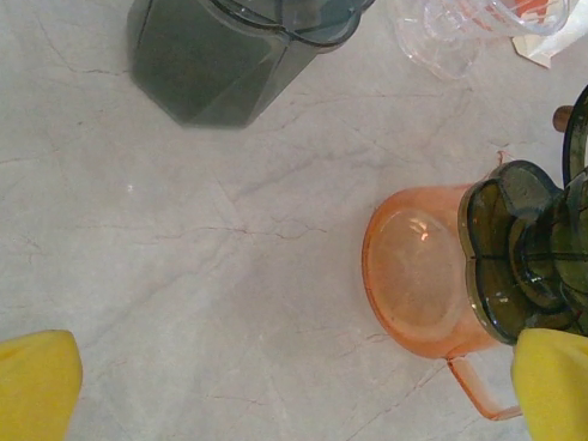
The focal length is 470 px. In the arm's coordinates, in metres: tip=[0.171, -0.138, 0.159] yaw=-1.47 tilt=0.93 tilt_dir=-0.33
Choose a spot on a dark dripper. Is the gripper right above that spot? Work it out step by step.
Dark dripper: pixel (586, 236)
Where the gripper would land: (137, 355)
Offset right in the image ~ 0.121 m
Offset up in the image ~ 0.038 m
Image right, in the arm's axes = (cos(yaw), sin(yaw)) = (cos(-1.47), sin(-1.47)) = (0.101, -0.995)
Image up, in the arm's axes = (-sin(yaw), cos(yaw)) = (0.995, 0.101)
Move = offset right * image right + offset up * image up = 0.121 * (0.101, -0.995) + 0.038 * (0.995, 0.101) = (0.050, -0.117) m
Target = tip + move = (0.171, -0.138) + (0.050, -0.117) = (0.221, -0.255) m
Length of the move = sqrt(0.050**2 + (-0.117)**2) = 0.127 m
Lined up (within 0.02 m)? 0.127 >= 0.02, so no
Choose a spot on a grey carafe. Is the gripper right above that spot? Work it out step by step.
Grey carafe: pixel (223, 34)
Where the gripper would land: (137, 355)
Offset right in the image ~ 0.003 m
Offset up in the image ~ 0.118 m
Image right, in the arm's axes = (cos(yaw), sin(yaw)) = (cos(-1.47), sin(-1.47)) = (0.101, -0.995)
Image up, in the arm's axes = (-sin(yaw), cos(yaw)) = (0.995, 0.101)
Move = offset right * image right + offset up * image up = 0.003 * (0.101, -0.995) + 0.118 * (0.995, 0.101) = (0.118, 0.009) m
Target = tip + move = (0.171, -0.138) + (0.118, 0.009) = (0.289, -0.129) m
Length of the move = sqrt(0.118**2 + 0.009**2) = 0.118 m
Lined up (within 0.02 m)? 0.118 >= 0.02, so no
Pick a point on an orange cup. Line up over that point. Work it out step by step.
Orange cup: pixel (425, 272)
Where the gripper would land: (137, 355)
Offset right in the image ~ 0.167 m
Offset up in the image ~ 0.047 m
Image right, in the arm's axes = (cos(yaw), sin(yaw)) = (cos(-1.47), sin(-1.47)) = (0.101, -0.995)
Image up, in the arm's axes = (-sin(yaw), cos(yaw)) = (0.995, 0.101)
Move = offset right * image right + offset up * image up = 0.167 * (0.101, -0.995) + 0.047 * (0.995, 0.101) = (0.064, -0.161) m
Target = tip + move = (0.171, -0.138) + (0.064, -0.161) = (0.235, -0.299) m
Length of the move = sqrt(0.064**2 + (-0.161)**2) = 0.173 m
Lined up to begin with (within 0.02 m)? 0.173 >= 0.02, so no
